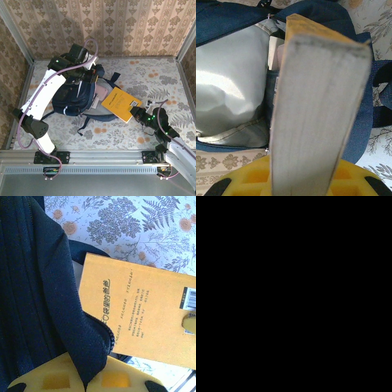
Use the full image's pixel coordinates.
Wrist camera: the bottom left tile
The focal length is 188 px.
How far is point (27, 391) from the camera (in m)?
0.06
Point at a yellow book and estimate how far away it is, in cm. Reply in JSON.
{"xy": [147, 316], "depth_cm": 28.7}
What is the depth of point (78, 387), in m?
0.06
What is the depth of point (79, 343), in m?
0.07
